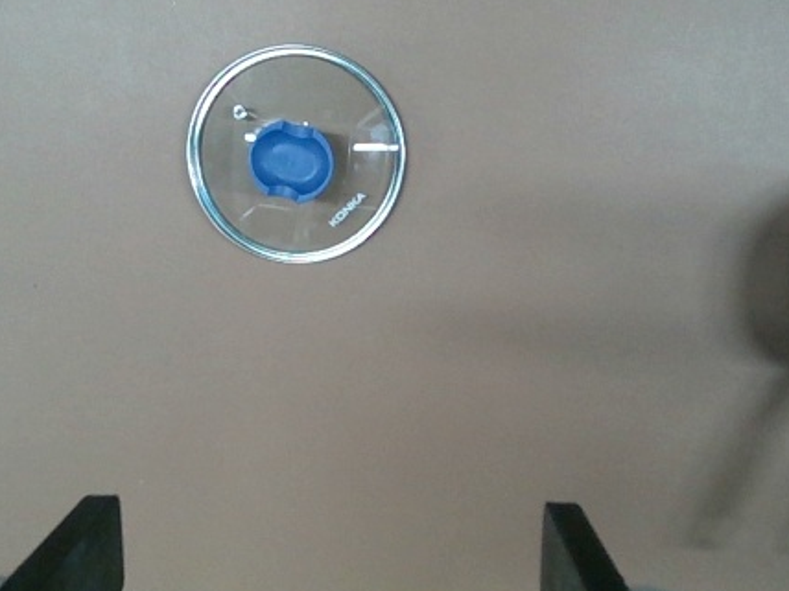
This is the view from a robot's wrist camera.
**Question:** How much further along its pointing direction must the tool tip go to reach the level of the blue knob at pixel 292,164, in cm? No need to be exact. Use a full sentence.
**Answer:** Moving straight along its axis, the tool tip reaches the level of the blue knob at pixel 292,164 after 37cm.

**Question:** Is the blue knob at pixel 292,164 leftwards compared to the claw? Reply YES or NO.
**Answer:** YES

